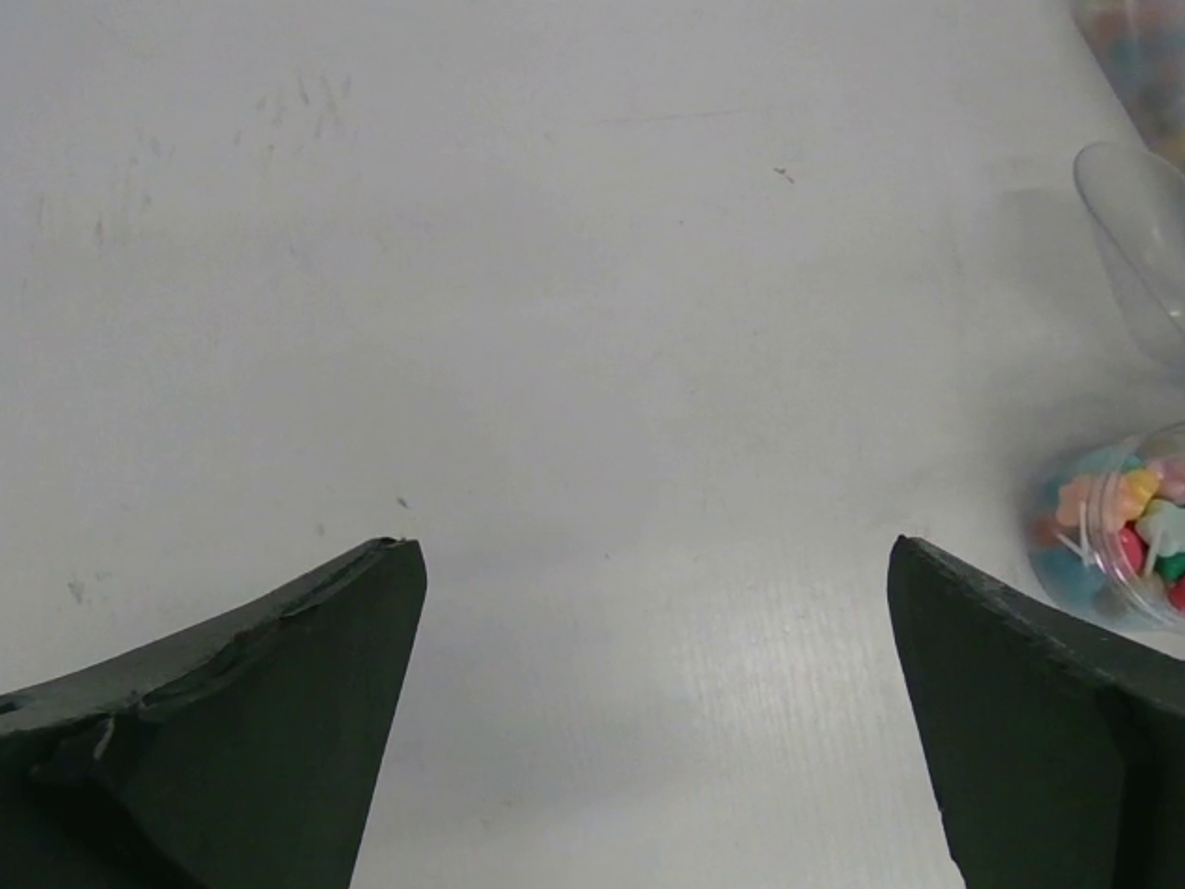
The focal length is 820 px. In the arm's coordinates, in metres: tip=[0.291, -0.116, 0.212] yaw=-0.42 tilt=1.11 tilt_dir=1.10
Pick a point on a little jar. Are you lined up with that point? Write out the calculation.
Little jar: at (1169, 523)
Where the gripper would land, going straight down: (607, 607)
Gap right in the image ≈ 0.221 m
Gap up in the image ≈ 0.033 m
Image right, in the arm's axes = (cos(yaw), sin(yaw)) = (cos(-0.42), sin(-0.42)) = (0.913, -0.408)
Image up, in the arm's axes = (-sin(yaw), cos(yaw)) = (0.408, 0.913)
Move = gap right × image right + gap up × image up = 0.221 × (0.913, -0.408) + 0.033 × (0.408, 0.913) = (0.215, -0.060) m
New position = tip + move = (0.291, -0.116) + (0.215, -0.060) = (0.506, -0.176) m
Distance to move = √(0.215² + (-0.060)²) = 0.223 m
Lined up (within 0.02 m)? 0.223 ≥ 0.02, so no
